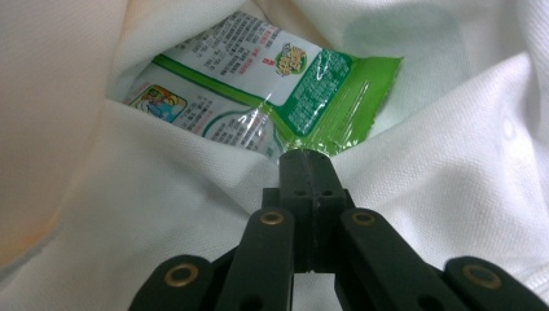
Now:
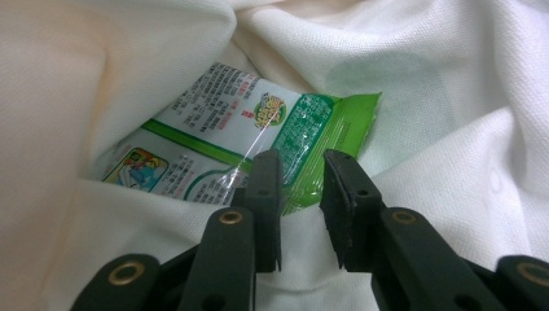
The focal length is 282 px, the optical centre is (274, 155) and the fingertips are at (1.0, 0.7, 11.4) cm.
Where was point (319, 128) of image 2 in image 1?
[336, 85]
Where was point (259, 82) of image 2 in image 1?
[281, 32]
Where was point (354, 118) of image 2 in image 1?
[372, 79]
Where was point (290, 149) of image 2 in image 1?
[308, 101]
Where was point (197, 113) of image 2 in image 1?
[217, 57]
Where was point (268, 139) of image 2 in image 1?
[288, 87]
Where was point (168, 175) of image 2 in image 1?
[187, 113]
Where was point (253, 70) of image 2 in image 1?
[271, 23]
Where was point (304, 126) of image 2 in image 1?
[323, 80]
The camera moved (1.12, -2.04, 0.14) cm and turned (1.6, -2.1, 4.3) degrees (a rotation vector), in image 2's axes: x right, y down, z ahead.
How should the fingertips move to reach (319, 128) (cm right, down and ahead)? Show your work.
Same point in image 1: (336, 85)
Lens distortion: small
With the camera's turn undone = (336, 85) rotated by (-1.6, 2.1, -4.3) degrees = (341, 88)
Disparity in y = 88 − 128 = -40 px
Pixels from centre = 88 − 155 = -67 px
Depth = (focal length × move down − pixels from centre × move ahead) / disparity = (282 × (-2.04) − (-67) × 0.14) / (-40) = (-575.28 − (-9.38)) / (-40) = -565.9 / (-40) = 14.1 cm
Right of the camera = (x − centre x) × depth / focal length = (319 − 274) × 14.1 / 282 = 2.2 cm
Down from the camera = (y − centre y) × depth / focal length = (128 − 155) × 14.1 / 282 = -1.3 cm
From the fingertips = (right, down, depth) − fingertips = (2.2, -1.3, 14.1) − (1.0, 0.7, 11.4) = (1.2, -2.0, 2.7) cm
Would closing now pinch that exact spot? no
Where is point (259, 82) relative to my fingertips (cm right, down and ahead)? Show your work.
Same point in image 1: (281, 32)
Lens distortion: small
With the camera's turn undone = (281, 32) rotated by (-1.6, 2.1, -4.3) degrees = (282, 41)
Disparity in y = 41 − 82 = -41 px
Pixels from centre = 41 − 155 = -114 px
Depth = (focal length × move down − pixels from centre × move ahead) / disparity = (282 × (-2.04) − (-114) × 0.14) / (-41) = (-575.28 − (-15.96)) / (-41) = -559.32 / (-41) = 13.6 cm
Right of the camera = (x − centre x) × depth / focal length = (259 − 274) × 13.6 / 282 = -0.7 cm
Down from the camera = (y − centre y) × depth / focal length = (82 − 155) × 13.6 / 282 = -3.5 cm
From the fingertips = (right, down, depth) − fingertips = (-0.7, -3.5, 13.6) − (1.0, 0.7, 11.4) = (-1.7, -4.2, 2.2) cm
Would closing now pinch that exact spot? no
